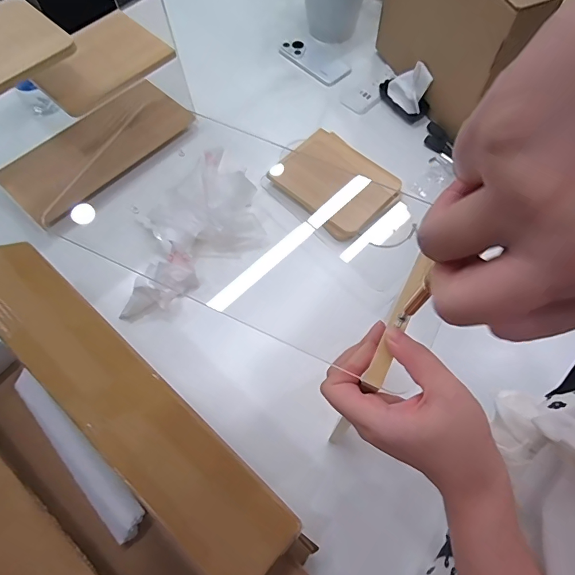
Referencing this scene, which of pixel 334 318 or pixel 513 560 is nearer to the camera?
pixel 513 560

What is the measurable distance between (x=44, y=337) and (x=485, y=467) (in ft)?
1.491

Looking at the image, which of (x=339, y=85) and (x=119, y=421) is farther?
(x=339, y=85)

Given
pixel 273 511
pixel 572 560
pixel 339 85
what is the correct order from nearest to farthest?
pixel 572 560 < pixel 273 511 < pixel 339 85

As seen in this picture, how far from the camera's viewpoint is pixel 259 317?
645mm

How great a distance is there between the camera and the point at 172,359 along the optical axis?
0.585 m

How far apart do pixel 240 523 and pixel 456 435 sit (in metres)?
0.250

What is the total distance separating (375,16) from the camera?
3.116 ft

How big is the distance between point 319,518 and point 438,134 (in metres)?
0.667

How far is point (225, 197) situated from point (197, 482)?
42.0cm

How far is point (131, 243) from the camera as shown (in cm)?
68.3

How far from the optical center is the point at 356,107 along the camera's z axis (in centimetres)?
81.4

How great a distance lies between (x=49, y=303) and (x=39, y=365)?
3.30 inches

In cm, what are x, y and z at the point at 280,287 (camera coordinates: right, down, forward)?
(-1.0, 0.1, 66.4)

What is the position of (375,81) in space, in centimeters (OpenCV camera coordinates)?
(17.4, -40.7, 83.1)

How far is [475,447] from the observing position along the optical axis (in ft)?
0.801

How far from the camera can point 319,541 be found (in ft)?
1.606

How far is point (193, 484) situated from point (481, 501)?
0.903ft

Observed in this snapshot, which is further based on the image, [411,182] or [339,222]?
[411,182]

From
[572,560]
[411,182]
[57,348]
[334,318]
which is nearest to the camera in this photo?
[572,560]

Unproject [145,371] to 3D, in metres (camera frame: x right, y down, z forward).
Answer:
(-0.164, 0.098, 0.483)

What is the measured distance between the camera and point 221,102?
0.820 m

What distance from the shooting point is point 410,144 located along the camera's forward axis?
75.9 cm
